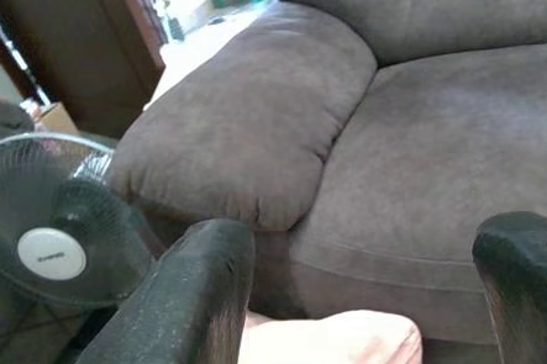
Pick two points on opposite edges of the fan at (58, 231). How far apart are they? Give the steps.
Actual size ≈ 32.1 cm
Edge pixels: (10, 137), (97, 306)
Size in the image = √((97 - 10)² + (306 - 137)²) = 190 px
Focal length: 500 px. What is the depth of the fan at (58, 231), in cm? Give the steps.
Distance = focal length · actual size / size in the image = 500 · 32.1 / 190 = 84.5 cm
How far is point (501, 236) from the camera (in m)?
0.096
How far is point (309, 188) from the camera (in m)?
0.707
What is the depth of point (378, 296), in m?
0.684
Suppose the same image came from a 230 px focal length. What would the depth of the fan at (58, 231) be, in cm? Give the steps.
Distance = focal length · actual size / size in the image = 230 · 32.1 / 190 = 38.9 cm
